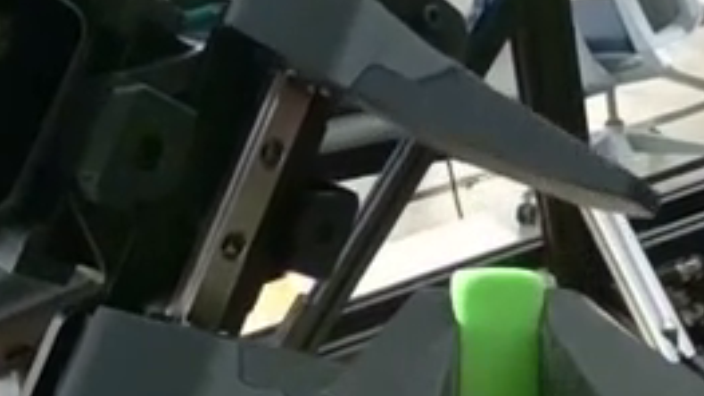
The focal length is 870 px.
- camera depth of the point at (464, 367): 9.5cm.
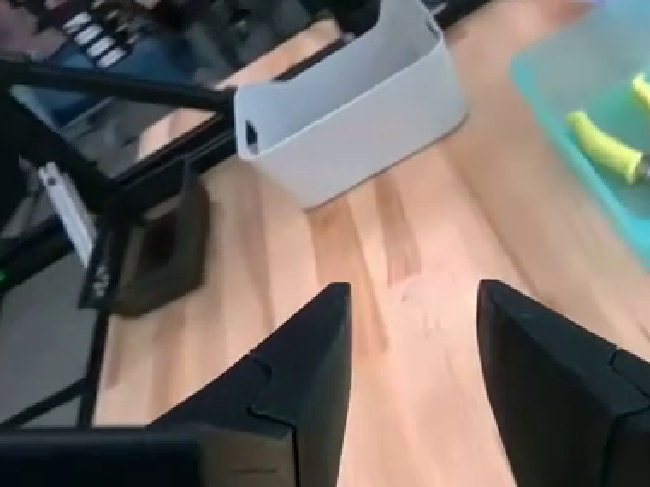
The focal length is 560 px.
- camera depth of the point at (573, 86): 40.4cm.
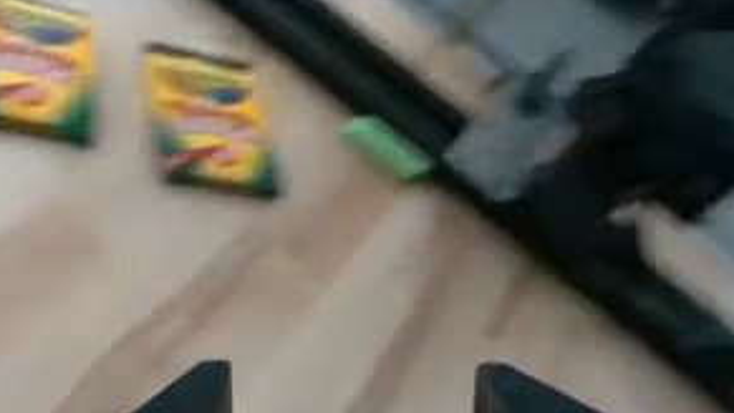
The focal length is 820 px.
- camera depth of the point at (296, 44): 56.6cm.
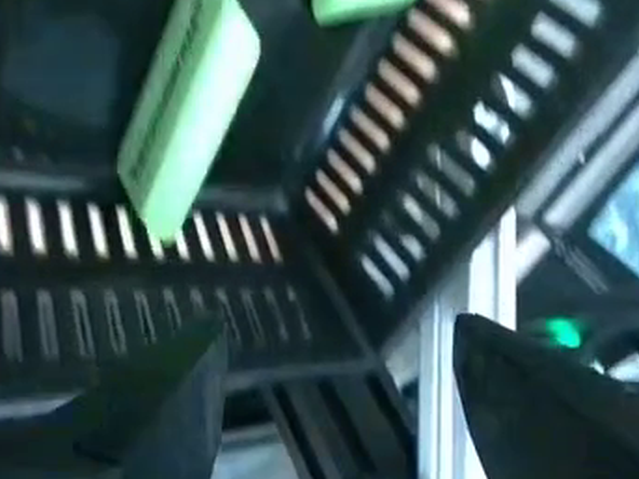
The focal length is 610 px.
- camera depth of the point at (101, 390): 7.3cm.
